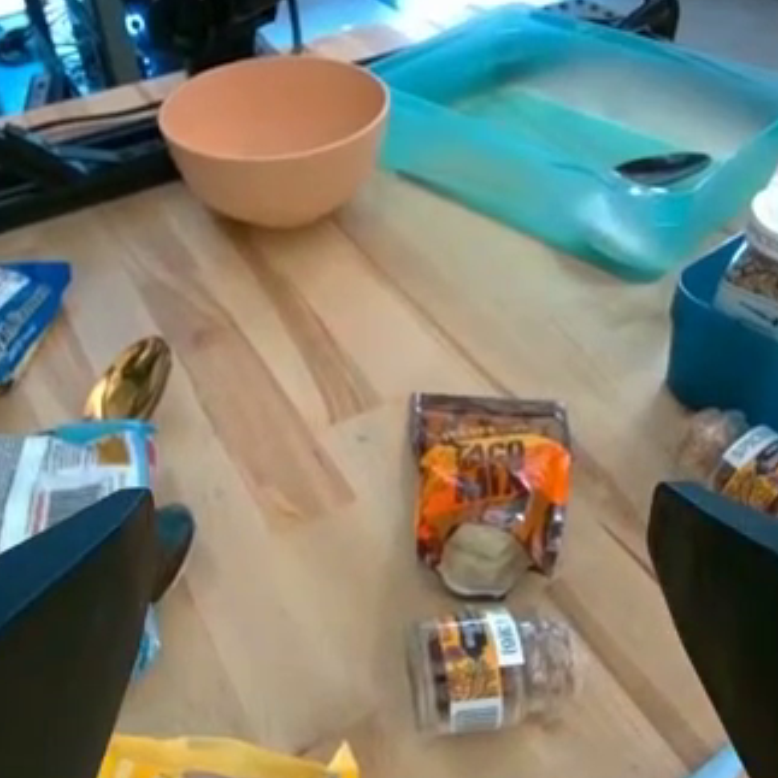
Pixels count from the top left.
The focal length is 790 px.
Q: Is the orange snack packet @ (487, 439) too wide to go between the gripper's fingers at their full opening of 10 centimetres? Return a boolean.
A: False
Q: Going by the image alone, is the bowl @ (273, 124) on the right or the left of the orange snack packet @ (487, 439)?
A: Left.
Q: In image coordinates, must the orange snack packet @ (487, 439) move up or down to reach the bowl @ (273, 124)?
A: Up.
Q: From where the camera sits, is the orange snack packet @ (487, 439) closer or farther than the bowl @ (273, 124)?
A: Closer.
